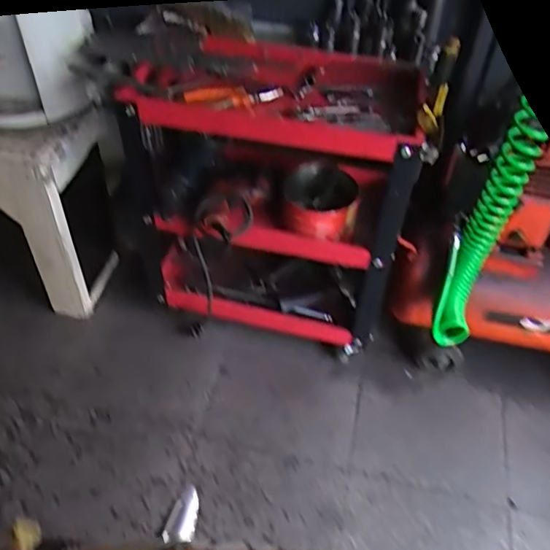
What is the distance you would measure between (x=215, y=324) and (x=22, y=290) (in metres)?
0.481

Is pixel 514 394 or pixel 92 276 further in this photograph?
pixel 92 276

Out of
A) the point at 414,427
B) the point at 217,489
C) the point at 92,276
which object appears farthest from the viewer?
the point at 92,276

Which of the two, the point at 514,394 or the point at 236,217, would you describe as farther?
the point at 514,394

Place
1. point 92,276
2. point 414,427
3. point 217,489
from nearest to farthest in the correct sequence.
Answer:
point 217,489, point 414,427, point 92,276

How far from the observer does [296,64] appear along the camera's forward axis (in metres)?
1.015

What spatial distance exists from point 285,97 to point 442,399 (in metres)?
0.670

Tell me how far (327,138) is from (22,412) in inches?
32.40

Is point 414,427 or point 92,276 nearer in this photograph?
point 414,427

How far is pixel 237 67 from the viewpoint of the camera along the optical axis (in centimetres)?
107.2

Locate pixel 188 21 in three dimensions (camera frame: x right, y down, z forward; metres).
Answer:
(-0.168, -0.494, 1.111)

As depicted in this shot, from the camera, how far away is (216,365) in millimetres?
1194

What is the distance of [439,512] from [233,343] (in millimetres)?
504

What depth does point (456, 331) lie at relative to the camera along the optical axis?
0.978m

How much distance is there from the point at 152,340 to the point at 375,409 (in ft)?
1.685

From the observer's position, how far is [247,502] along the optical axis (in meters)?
1.005

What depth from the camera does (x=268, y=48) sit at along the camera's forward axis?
1.064m

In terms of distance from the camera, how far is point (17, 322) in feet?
4.493

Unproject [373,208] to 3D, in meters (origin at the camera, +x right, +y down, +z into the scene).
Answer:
(0.172, -0.116, 0.992)

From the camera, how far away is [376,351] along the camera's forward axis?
3.924ft

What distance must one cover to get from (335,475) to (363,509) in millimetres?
77

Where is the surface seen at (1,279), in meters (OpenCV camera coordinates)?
(-0.635, 0.011, 1.325)

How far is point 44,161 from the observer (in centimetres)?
102.5
